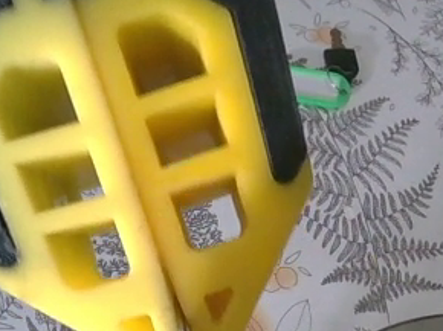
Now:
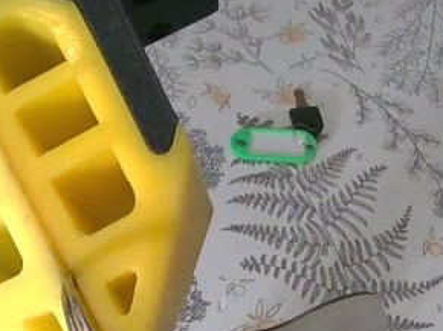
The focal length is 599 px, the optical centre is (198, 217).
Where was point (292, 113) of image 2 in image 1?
[327, 54]
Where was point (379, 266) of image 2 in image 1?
[402, 222]
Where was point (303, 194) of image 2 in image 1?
[331, 141]
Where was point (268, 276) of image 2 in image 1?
hidden
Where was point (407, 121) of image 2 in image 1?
out of view
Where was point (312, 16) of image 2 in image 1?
out of view
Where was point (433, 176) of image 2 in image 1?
out of view
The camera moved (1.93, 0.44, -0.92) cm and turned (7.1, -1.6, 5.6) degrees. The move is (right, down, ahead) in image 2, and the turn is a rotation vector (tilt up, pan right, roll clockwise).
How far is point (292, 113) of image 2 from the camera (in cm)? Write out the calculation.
Same point in image 1: (327, 54)
Lens distortion: small
Corrected for the turn = (327, 54) rotated by (-7.1, 1.6, -5.6) degrees = (328, 118)
Parallax in x = 328 - 292 = 36 px
Pixels from centre = 328 - 198 = 130 px
Depth = (focal length × move right - pixels from centre × move ahead) / parallax = (599 × 1.93 - 130 × (-0.92)) / 36 = (1156.07 - (-119.6)) / 36 = 1275.67 / 36 = 35.4 cm
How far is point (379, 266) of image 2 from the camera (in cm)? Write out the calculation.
Same point in image 1: (402, 222)
Lens distortion: small
Corrected for the turn = (402, 222) rotated by (-7.1, 1.6, -5.6) degrees = (425, 276)
Parallax in x = 425 - 379 = 46 px
Pixels from centre = 425 - 198 = 227 px
Depth = (focal length × move right - pixels from centre × move ahead) / parallax = (599 × 1.93 - 227 × (-0.92)) / 46 = (1156.07 - (-208.84)) / 46 = 1364.91 / 46 = 29.7 cm
